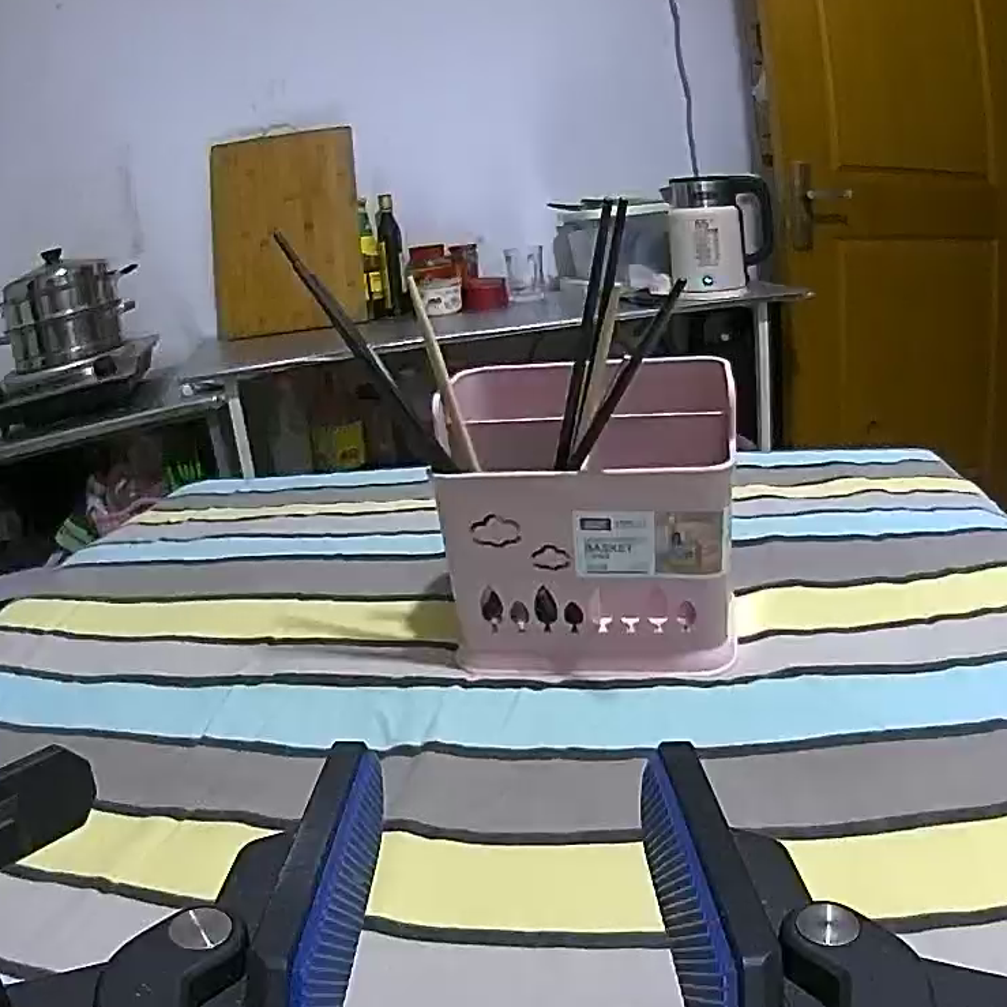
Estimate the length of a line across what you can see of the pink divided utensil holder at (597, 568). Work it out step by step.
Physical size ~ 13.9 cm
Edges: (442, 518), (730, 515)
Size in the image = sqrt((730 - 442)**2 + (518 - 515)**2) = 288 px
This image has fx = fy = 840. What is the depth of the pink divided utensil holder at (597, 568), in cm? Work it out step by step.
Distance from the camera = focal length * physical size / size in the image = 840 * 13.9 / 288 = 40.5 cm
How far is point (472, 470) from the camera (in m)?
0.434
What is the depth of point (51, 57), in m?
1.414
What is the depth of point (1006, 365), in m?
1.885
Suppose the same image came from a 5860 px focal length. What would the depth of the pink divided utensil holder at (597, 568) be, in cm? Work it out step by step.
Distance from the camera = focal length * physical size / size in the image = 5860 * 13.9 / 288 = 282.8 cm
